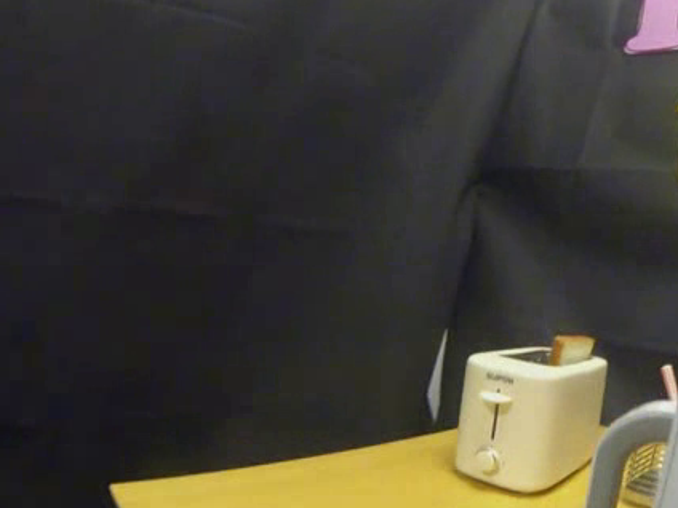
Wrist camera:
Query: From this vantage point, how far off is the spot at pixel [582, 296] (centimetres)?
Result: 88.0 cm
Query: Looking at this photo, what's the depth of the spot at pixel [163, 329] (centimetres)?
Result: 80.2 cm
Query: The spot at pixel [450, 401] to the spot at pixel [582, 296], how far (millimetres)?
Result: 408 mm
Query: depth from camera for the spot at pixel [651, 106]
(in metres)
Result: 0.864 m
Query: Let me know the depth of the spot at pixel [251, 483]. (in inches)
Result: 19.6 in
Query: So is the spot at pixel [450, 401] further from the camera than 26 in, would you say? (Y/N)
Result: Y
